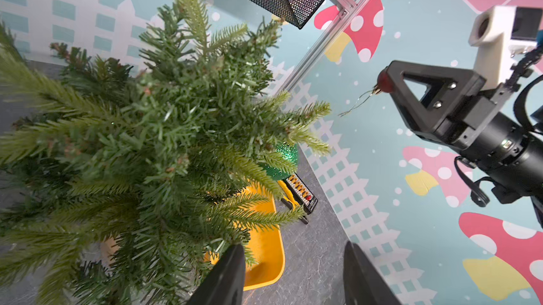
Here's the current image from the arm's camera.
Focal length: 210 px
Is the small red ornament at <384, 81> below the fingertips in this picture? no
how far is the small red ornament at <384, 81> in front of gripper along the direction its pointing approximately 20.1 cm
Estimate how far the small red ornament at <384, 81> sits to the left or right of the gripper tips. 11.2 cm right
